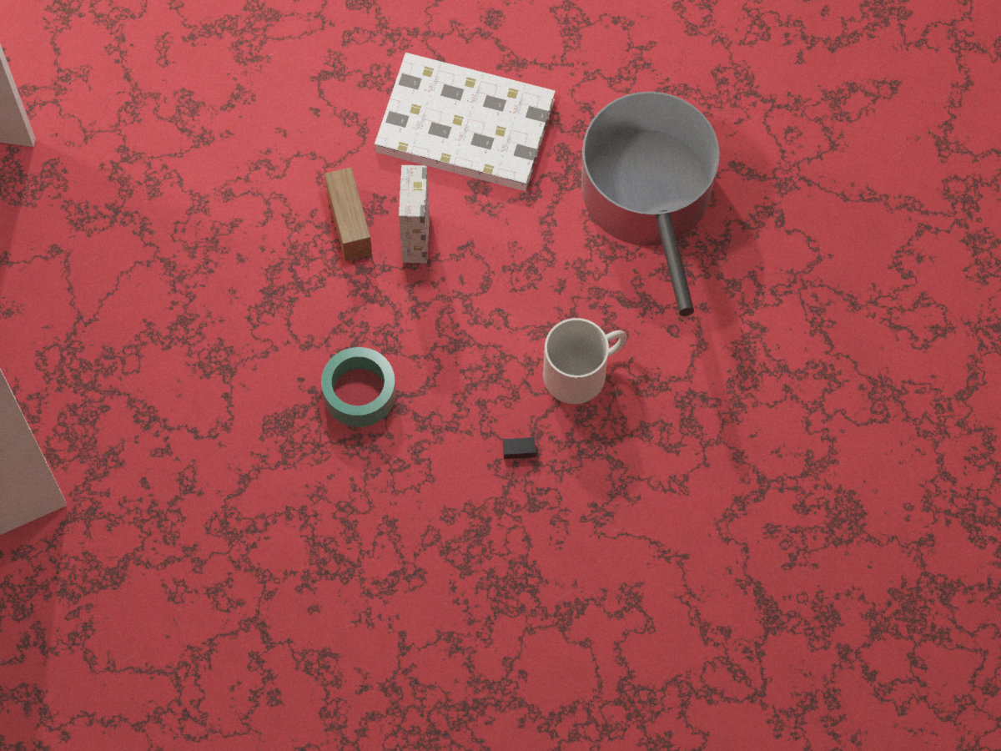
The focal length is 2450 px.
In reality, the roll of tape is 0.3 ft wide.
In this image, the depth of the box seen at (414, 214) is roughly 11.4 ft.
